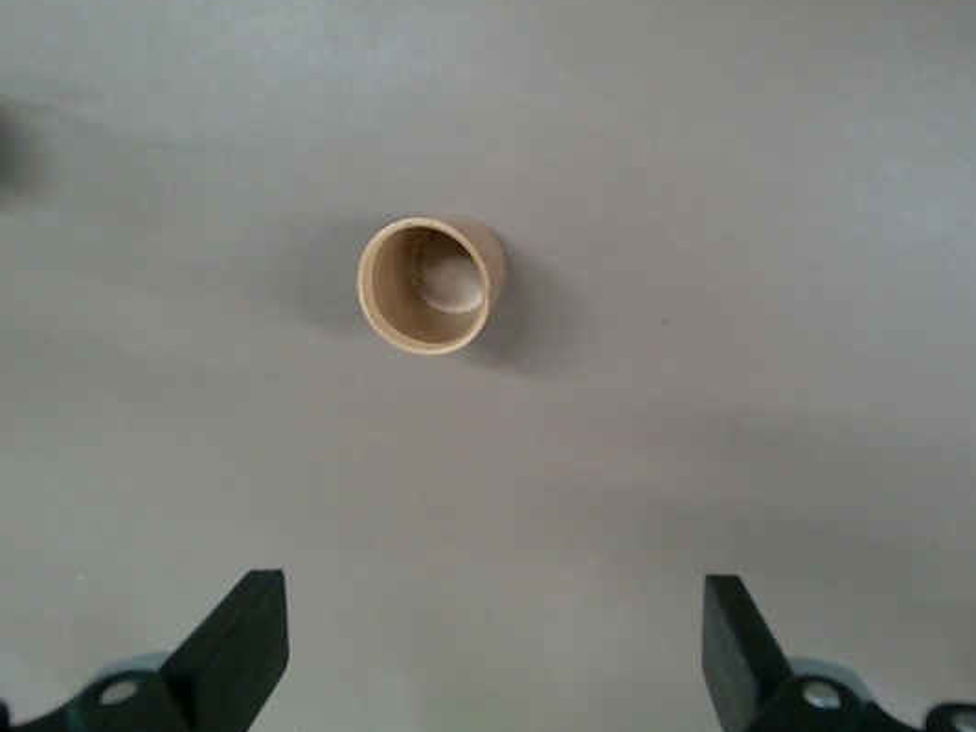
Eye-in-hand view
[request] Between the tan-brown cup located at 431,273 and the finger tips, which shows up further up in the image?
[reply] the tan-brown cup located at 431,273
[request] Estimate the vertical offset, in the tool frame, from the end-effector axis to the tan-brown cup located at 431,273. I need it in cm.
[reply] up by 6.1
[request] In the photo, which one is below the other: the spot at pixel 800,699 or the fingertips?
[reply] the spot at pixel 800,699
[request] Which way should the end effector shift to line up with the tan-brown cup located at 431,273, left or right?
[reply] left
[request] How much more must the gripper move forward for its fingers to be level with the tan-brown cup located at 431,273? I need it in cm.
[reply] 37.6
